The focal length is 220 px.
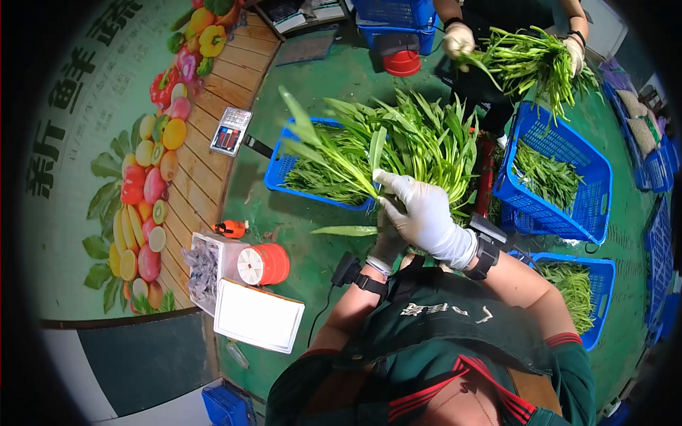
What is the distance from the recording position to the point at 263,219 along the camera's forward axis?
63.24 inches

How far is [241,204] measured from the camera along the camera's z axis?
1.729 meters

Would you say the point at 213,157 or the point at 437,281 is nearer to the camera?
the point at 437,281

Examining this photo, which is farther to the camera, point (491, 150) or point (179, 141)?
point (179, 141)

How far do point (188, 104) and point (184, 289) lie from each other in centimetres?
158.4

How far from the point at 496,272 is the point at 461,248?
0.066m

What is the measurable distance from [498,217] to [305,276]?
51.01 inches

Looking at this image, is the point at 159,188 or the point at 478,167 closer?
the point at 478,167

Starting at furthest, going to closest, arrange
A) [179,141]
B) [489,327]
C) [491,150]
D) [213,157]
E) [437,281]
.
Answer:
[213,157], [179,141], [491,150], [437,281], [489,327]

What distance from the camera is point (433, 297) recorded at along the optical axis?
24.0cm

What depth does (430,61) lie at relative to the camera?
128.0 cm

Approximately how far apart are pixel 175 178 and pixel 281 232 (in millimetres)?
1026

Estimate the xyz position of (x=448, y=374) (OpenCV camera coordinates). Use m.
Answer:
(0.082, 0.136, 0.145)

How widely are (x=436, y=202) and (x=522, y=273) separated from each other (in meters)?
0.168

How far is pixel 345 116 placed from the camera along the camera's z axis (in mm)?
335

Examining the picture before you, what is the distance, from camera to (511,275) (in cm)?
23.6

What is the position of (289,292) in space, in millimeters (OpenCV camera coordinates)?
(-462, 514, 1442)

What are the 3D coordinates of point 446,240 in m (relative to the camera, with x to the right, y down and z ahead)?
(0.112, 0.025, 0.253)

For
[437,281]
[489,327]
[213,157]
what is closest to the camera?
[489,327]

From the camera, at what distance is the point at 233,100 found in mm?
1601

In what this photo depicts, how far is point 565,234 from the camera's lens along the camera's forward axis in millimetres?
651

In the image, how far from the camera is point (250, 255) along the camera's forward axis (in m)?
1.292

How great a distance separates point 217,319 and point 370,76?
7.098 ft
